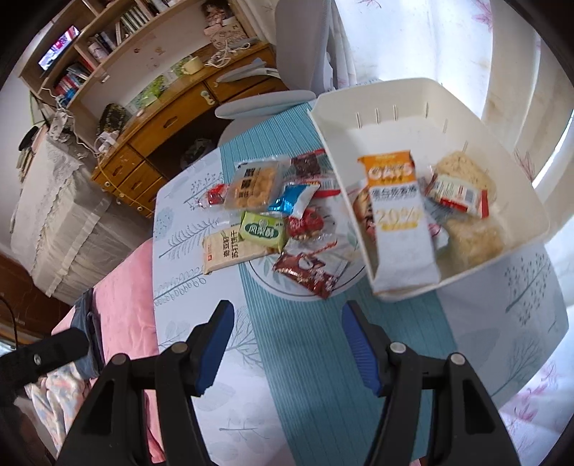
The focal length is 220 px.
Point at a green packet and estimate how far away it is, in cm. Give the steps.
Pixel: (266, 230)
Edges: (240, 226), (285, 235)
Span in pixels = sqrt((285 - 240)**2 + (235 - 226)**2) = 46 px
Real span ~ 6.2 cm
Distance = focal length * real span / span in pixels = 220 * 6.2 / 46 = 29.7 cm
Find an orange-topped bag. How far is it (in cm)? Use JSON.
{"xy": [405, 253], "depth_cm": 14.6}
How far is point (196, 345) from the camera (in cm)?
7.8
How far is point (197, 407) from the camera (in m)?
0.25
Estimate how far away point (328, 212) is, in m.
0.30
